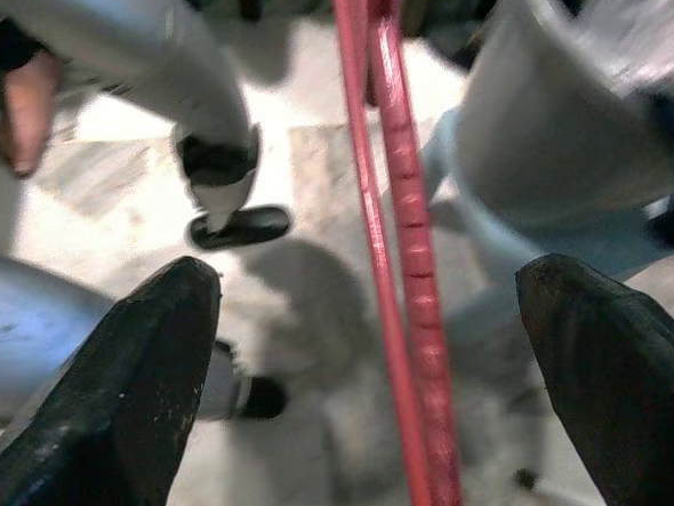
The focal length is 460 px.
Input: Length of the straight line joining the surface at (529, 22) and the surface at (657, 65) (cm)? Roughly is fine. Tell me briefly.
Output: Around 11 centimeters.
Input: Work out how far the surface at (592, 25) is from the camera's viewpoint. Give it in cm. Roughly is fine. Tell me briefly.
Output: Roughly 33 centimeters from the viewpoint.
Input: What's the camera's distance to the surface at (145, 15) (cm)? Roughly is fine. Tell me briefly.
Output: Approximately 31 centimeters.
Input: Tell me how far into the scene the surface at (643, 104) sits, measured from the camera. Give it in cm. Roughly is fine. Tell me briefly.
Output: Close to 30 centimeters.
